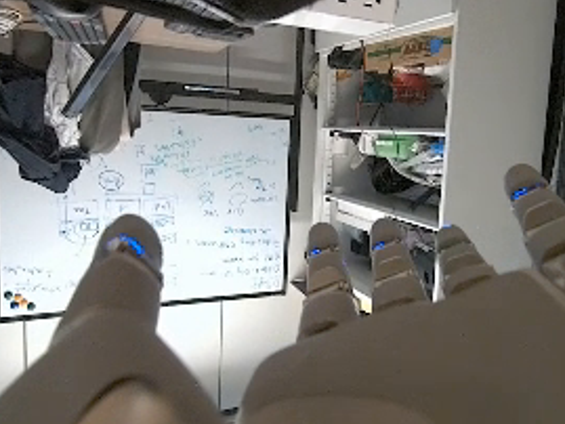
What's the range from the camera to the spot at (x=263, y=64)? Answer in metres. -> 2.17
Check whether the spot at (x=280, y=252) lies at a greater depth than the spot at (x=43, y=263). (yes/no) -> yes
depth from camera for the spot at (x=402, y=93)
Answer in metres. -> 2.01
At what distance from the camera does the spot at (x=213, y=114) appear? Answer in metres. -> 2.02
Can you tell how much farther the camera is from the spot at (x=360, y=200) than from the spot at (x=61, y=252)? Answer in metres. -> 0.29
